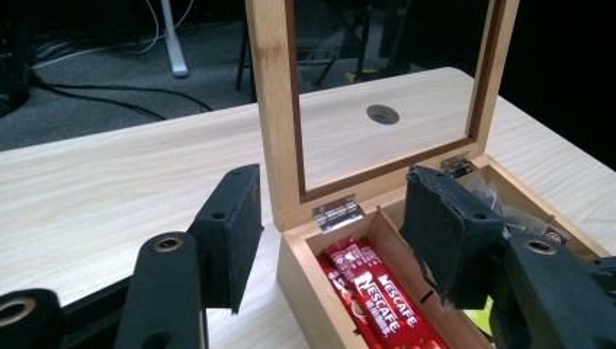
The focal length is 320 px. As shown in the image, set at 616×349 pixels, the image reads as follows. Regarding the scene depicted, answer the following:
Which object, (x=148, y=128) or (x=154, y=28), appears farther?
(x=154, y=28)

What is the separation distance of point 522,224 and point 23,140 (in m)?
1.538

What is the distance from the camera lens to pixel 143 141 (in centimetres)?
37.0

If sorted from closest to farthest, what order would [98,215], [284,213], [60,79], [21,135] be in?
1. [284,213]
2. [98,215]
3. [21,135]
4. [60,79]

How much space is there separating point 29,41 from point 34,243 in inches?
72.74

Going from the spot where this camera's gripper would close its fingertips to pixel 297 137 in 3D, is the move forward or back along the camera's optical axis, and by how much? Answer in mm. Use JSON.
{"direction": "forward", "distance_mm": 89}

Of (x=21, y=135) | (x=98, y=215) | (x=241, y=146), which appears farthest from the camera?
(x=21, y=135)

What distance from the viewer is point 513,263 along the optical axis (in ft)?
0.211

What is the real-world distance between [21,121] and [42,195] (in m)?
1.285

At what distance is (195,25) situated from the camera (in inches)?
79.25

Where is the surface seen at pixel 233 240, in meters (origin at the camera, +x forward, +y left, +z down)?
(0.075, 0.018, 0.016)

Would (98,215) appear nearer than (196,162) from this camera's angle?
Yes

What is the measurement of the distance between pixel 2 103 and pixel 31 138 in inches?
8.65

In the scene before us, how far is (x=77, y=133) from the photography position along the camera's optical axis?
1.223 metres

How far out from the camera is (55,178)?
12.53 inches

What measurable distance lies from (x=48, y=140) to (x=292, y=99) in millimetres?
1388

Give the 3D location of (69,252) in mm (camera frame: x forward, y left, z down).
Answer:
(268, 205, 67)

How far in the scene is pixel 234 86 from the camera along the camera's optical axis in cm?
158.8

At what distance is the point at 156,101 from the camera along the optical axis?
1.425 metres

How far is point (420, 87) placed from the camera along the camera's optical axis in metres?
0.254

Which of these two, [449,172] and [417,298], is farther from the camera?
[449,172]

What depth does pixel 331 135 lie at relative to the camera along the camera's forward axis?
0.224m

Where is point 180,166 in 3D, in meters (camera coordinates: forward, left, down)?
(0.351, 0.142, -0.009)

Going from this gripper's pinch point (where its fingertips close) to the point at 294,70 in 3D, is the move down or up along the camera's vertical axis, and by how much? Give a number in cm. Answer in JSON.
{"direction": "up", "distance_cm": 6.8}

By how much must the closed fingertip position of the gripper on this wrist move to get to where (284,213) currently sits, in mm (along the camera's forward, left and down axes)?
(107, 26, 19)

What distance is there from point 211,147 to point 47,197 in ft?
0.542

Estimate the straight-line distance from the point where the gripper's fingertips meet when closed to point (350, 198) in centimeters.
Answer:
13.5
